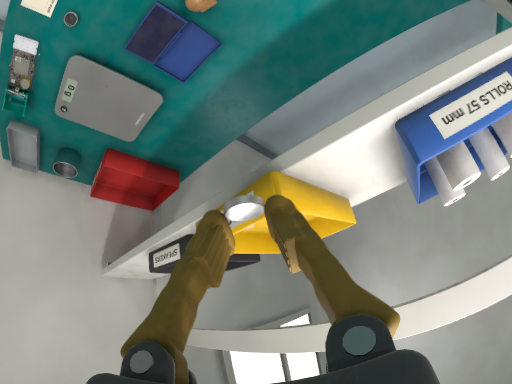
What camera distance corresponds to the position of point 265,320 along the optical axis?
1033mm

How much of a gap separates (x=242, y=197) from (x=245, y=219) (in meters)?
0.02

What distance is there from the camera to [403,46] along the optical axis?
1039 mm

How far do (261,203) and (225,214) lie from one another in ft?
0.07

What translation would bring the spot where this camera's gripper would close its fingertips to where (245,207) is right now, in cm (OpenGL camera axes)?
(-0.2, 1.1, 1.2)

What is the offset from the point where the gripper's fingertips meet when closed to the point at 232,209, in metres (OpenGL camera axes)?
(-0.009, 0.010, 0.013)

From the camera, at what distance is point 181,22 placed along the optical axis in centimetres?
27.1

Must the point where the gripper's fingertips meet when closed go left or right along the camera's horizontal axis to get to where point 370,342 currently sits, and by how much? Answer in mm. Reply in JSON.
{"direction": "right", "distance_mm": 33}

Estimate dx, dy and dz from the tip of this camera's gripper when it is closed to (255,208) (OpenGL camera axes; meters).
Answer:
(0.004, 0.010, 0.009)

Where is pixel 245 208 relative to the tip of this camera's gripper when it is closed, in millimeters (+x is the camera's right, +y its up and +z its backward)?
(-2, 10, 11)

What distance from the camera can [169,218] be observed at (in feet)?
2.90

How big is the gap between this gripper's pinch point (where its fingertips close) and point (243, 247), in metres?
0.16

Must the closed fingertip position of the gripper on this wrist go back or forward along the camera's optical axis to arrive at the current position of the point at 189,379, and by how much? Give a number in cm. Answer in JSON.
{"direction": "back", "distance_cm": 7.8}

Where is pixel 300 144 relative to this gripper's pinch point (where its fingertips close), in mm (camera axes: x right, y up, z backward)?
(41, 59, -45)

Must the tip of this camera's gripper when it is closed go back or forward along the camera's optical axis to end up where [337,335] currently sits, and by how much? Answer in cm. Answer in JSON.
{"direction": "back", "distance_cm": 8.7}

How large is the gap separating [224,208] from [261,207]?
0.068 feet

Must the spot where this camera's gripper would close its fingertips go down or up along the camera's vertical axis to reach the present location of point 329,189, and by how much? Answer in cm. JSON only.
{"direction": "up", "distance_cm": 2.2}

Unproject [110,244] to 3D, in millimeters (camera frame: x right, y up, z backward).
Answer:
(-498, -180, -638)

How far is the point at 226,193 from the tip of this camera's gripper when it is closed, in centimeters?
9.6

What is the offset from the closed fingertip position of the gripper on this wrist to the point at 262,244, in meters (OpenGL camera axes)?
(0.013, -0.055, -0.178)
